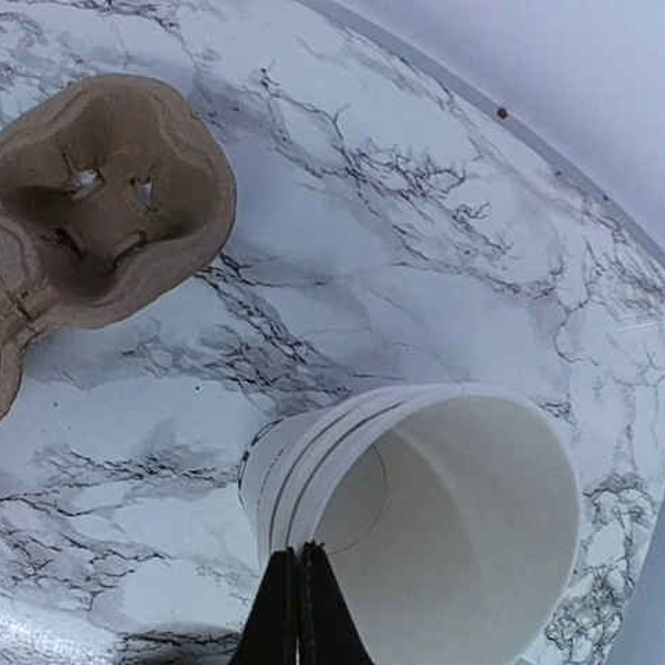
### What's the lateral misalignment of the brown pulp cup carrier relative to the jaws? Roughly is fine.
Measured left/right from the fingertips, the brown pulp cup carrier sits 10 centimetres left.

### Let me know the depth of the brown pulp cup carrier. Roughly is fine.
Relative to the camera, the brown pulp cup carrier sits at a depth of 22 centimetres.

